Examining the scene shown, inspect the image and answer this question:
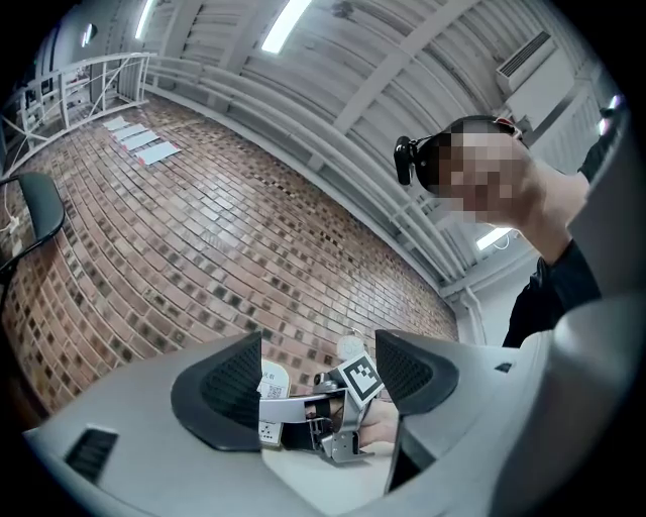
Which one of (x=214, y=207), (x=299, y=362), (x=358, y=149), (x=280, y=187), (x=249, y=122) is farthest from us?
(x=249, y=122)

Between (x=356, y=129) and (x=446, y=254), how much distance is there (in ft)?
6.922

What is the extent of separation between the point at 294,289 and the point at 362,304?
52.6cm

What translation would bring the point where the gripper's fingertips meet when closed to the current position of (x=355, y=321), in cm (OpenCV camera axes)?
(22.5, 37.5, 80.2)

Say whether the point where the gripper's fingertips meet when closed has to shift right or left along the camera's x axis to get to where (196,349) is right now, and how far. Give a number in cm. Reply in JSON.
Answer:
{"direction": "left", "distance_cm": 6.2}

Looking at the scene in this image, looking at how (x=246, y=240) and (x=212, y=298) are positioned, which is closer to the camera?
(x=212, y=298)

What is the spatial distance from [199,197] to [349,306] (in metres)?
1.135

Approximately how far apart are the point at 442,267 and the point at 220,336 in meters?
2.790

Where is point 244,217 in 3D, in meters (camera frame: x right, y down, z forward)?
(-0.441, -0.221, 0.836)

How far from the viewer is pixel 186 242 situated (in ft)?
1.884

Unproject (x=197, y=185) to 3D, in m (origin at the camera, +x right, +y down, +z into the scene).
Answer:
(-0.746, -0.427, 0.736)

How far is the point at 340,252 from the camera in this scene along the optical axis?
116.7 cm

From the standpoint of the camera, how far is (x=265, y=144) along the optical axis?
4.586 feet

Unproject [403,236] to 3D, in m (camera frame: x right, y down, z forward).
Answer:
(1.313, -0.282, 2.194)

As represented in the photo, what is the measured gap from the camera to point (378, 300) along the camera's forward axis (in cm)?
114.2

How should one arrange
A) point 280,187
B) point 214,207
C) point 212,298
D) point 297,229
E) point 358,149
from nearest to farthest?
1. point 212,298
2. point 214,207
3. point 297,229
4. point 280,187
5. point 358,149

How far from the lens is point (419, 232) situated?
1680mm

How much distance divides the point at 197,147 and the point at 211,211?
28.65 inches

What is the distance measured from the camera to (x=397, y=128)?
1.340 metres

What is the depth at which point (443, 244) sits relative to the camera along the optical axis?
170.5 cm

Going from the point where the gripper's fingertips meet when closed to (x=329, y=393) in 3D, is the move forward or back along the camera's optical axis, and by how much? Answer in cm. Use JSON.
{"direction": "forward", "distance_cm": 4.8}

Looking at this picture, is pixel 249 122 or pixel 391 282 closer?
pixel 391 282

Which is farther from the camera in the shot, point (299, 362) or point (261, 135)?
point (261, 135)

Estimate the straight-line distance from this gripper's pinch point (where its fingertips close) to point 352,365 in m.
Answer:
0.136

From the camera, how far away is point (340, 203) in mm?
1603

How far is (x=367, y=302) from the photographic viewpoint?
3.498 ft

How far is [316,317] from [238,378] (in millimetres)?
774
